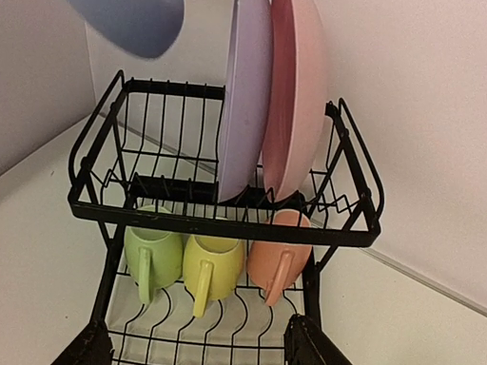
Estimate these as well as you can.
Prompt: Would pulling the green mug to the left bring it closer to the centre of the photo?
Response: no

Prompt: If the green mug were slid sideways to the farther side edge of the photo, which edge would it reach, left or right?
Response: right

